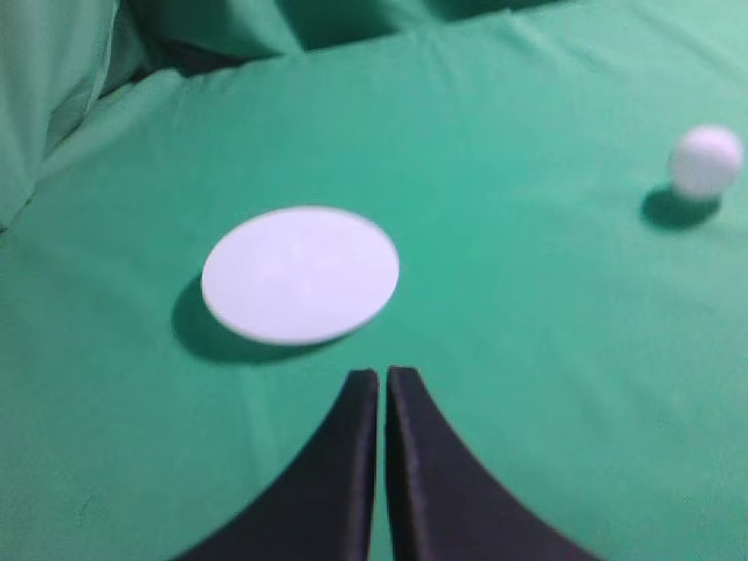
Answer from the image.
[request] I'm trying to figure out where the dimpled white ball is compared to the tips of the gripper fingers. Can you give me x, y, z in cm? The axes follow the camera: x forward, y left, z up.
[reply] 21.6, -19.1, 9.2
